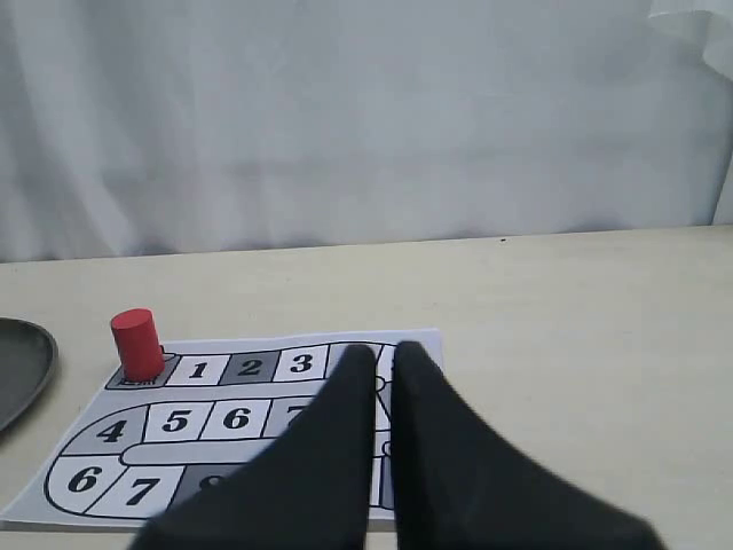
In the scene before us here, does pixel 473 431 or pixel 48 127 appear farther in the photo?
pixel 48 127

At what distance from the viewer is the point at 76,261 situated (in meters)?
0.74

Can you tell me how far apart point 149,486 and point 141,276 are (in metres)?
0.35

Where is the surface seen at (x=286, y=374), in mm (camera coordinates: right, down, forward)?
(-68, 105, 490)

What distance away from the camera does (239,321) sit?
1.890 ft

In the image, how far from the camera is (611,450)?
38.8cm

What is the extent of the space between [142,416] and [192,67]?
38.7cm

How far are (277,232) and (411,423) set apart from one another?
66.1 cm

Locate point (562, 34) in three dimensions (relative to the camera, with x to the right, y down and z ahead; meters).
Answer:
(0.215, -0.237, 0.618)

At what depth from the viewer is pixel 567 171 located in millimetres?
692

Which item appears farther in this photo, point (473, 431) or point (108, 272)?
point (108, 272)

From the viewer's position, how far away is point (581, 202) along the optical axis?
2.330 ft

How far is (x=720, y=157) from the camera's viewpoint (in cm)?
68.1

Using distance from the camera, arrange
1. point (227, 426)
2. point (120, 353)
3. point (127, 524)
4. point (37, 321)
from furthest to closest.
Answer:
point (37, 321) → point (120, 353) → point (227, 426) → point (127, 524)

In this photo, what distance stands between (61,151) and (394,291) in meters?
0.44

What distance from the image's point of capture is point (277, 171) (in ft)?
2.28

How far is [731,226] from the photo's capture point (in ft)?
2.33

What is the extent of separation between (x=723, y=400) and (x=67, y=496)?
47.4 cm

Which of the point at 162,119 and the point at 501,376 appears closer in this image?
the point at 501,376

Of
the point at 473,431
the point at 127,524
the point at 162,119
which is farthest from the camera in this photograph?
the point at 162,119

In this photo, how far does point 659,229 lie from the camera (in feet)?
2.35

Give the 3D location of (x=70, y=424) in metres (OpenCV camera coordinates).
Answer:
(-0.232, 0.135, 0.450)

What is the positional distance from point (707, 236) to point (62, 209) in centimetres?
80.0
